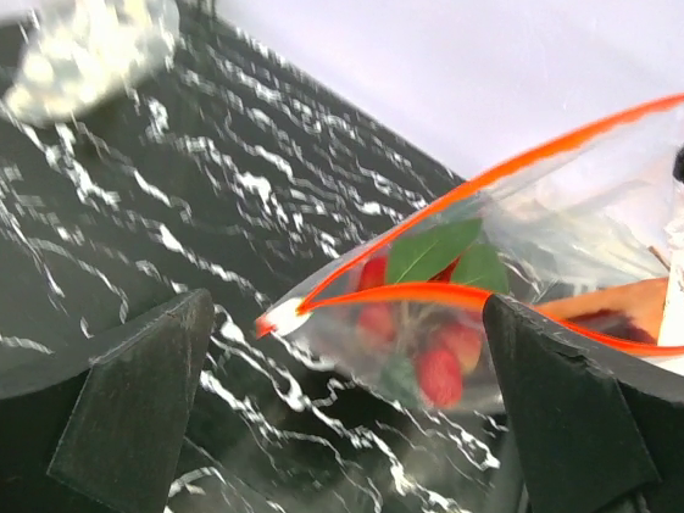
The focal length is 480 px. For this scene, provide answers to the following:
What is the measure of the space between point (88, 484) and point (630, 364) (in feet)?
0.340

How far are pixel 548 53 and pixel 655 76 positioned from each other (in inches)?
5.13

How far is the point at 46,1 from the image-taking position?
57.7 centimetres

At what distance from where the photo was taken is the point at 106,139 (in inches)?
19.21

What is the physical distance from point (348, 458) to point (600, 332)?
0.745ft

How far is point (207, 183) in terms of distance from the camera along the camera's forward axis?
500mm

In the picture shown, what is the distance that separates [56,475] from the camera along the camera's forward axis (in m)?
0.075

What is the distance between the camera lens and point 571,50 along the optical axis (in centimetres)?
58.9

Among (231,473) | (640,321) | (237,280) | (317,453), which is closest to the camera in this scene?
(640,321)

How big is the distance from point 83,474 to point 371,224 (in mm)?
484

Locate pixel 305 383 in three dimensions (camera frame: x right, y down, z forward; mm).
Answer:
(-30, 105, 398)

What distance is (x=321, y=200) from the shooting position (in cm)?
54.8

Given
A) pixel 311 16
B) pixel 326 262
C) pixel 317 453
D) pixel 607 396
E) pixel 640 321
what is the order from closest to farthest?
pixel 607 396, pixel 640 321, pixel 317 453, pixel 326 262, pixel 311 16

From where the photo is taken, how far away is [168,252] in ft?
1.409

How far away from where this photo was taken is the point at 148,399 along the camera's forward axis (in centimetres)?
10.6

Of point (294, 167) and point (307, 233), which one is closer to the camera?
point (307, 233)

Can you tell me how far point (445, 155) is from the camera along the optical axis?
70.8 cm

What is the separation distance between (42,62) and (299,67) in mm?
349

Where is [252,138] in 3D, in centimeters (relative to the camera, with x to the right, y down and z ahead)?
(-10.7, -14.3, 57.4)

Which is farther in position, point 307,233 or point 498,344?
point 307,233

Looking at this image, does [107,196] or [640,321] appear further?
[107,196]

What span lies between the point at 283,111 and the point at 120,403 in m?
0.585

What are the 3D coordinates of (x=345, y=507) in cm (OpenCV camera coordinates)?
(0.3, 18.3, 34.7)
